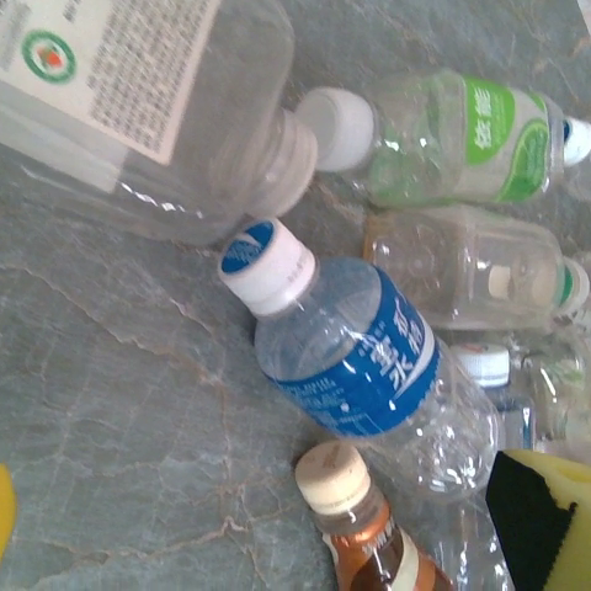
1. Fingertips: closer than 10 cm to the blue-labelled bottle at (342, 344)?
yes
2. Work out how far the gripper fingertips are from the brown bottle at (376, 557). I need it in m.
Close to 0.16 m.
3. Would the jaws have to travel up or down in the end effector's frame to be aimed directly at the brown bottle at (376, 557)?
Go down.
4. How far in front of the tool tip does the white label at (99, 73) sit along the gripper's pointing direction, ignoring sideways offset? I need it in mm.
It's 66 mm.
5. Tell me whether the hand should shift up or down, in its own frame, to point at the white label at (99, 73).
Go up.
